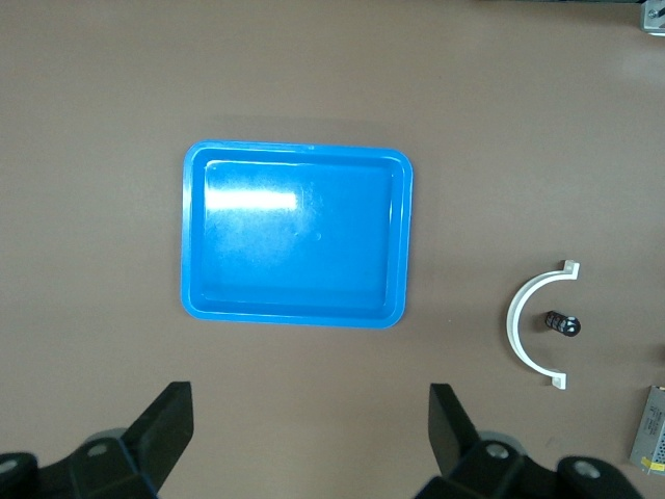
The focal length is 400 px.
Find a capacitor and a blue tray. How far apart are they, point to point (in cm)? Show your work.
Capacitor: at (566, 324), depth ≈ 58.4 cm
Blue tray: at (296, 228), depth ≈ 61.6 cm
Difference in the image plane ≈ 42.2 cm
Depth difference = 61.6 - 58.4 = 3.2 cm
Distance = √(difference in the image plane² + depth difference²) = √(42.2² + 3.2²) = 42.3 cm
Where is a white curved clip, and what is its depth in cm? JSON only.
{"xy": [572, 267], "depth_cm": 60.6}
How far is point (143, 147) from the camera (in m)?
0.60
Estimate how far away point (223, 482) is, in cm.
64.5
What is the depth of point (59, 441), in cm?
63.6
